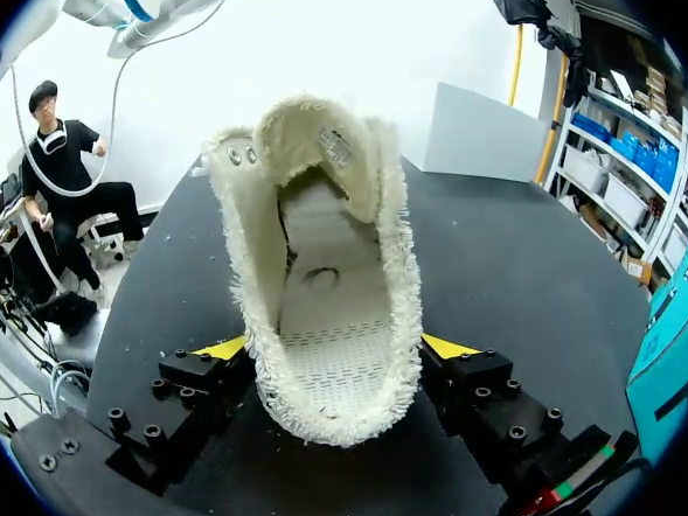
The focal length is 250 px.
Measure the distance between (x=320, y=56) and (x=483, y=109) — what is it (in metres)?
1.283

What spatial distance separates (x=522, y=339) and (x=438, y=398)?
0.108m

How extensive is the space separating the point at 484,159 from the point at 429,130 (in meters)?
0.126

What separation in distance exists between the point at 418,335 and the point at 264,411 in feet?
0.263

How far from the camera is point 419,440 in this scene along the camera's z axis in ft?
0.296

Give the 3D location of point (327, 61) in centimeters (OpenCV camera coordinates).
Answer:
(-8.6, -115.4, 110.6)

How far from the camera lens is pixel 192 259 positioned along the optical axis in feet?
0.554

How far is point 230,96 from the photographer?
1119 mm

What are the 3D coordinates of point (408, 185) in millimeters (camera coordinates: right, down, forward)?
(82, -93, 297)

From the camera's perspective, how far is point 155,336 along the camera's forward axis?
0.377 feet

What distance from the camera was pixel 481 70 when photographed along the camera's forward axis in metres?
1.194

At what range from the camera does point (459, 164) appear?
0.343 metres

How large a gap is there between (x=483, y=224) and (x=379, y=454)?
0.243m

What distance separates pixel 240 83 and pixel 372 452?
1616mm

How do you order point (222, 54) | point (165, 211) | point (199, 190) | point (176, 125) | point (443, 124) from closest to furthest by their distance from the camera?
point (165, 211) < point (199, 190) < point (443, 124) < point (222, 54) < point (176, 125)

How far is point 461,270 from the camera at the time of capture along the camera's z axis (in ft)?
0.601

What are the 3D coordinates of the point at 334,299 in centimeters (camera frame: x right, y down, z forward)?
(-0.5, 2.4, 13.8)

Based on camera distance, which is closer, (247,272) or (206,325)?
(247,272)

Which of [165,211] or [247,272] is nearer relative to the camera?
[247,272]

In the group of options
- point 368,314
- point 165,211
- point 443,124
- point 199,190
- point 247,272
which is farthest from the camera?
point 443,124

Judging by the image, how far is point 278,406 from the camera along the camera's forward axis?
0.066 m

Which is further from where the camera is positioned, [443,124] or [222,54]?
[222,54]

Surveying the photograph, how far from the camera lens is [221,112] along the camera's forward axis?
117.2 cm
